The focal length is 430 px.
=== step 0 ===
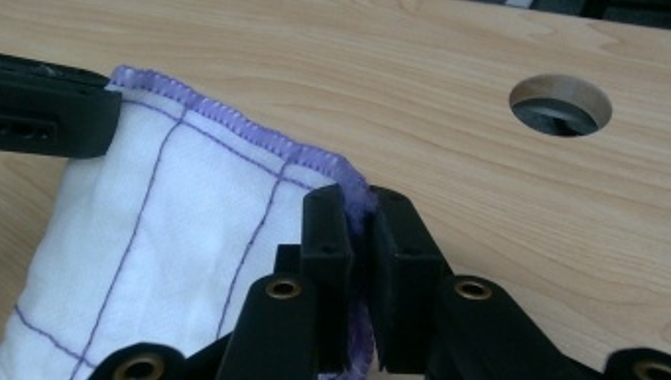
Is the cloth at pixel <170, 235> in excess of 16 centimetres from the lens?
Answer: No.
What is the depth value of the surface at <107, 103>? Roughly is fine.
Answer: Its depth is about 12 centimetres.
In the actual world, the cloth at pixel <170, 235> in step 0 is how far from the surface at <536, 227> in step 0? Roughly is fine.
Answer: About 15 centimetres.
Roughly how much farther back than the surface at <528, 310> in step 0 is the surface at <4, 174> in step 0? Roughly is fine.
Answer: Roughly 8 centimetres farther from the camera.
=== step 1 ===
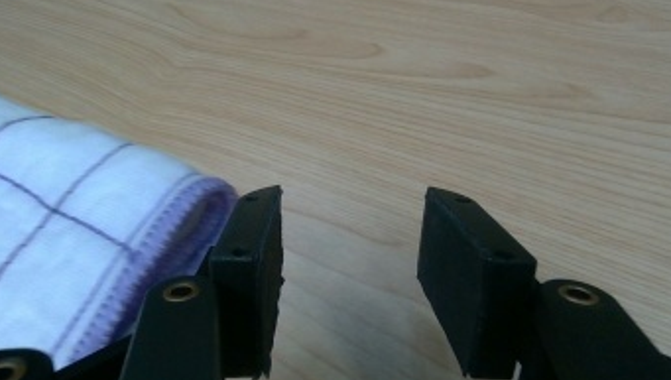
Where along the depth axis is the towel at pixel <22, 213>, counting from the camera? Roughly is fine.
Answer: Roughly 13 centimetres from the viewpoint.
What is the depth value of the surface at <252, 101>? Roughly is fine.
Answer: It's 19 centimetres away.
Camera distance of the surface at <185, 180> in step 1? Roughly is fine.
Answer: About 13 centimetres from the camera.
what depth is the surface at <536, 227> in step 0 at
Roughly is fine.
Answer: Around 19 centimetres.
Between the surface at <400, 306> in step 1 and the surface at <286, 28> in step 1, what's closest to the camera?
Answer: The surface at <400, 306> in step 1 sits closer.
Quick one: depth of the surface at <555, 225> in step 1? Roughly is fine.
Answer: 14 centimetres or so.
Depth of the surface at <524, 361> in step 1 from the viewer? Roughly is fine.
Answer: Estimated at 7 centimetres.
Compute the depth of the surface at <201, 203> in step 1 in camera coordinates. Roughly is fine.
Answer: I'd say 12 centimetres.
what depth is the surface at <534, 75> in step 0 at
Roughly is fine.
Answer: Maybe 25 centimetres.
